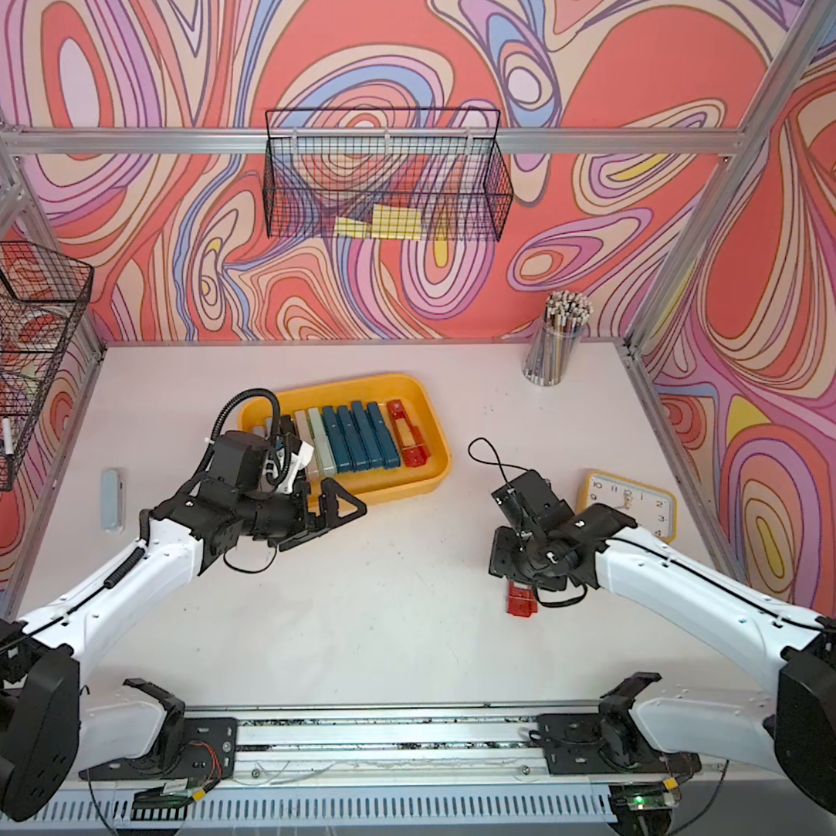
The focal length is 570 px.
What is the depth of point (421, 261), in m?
1.129
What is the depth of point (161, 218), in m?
1.039
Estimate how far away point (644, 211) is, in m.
1.039
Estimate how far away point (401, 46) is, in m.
0.846
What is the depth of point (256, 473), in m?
0.683
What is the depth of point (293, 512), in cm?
72.7
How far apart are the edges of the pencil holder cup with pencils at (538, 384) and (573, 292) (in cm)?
19.9
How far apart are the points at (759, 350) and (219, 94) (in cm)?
94.4
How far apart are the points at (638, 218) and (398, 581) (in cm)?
79.1
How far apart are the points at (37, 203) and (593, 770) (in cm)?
121.8
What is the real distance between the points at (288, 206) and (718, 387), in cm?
83.6
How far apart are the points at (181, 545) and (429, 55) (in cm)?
78.3
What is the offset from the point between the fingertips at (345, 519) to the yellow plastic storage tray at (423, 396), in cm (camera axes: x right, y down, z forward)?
14.7, -17.5, 25.5
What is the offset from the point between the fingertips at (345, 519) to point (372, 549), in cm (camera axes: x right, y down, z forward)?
4.6, 7.7, 13.3
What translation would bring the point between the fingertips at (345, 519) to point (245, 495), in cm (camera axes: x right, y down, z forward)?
-12.4, -5.1, -10.1
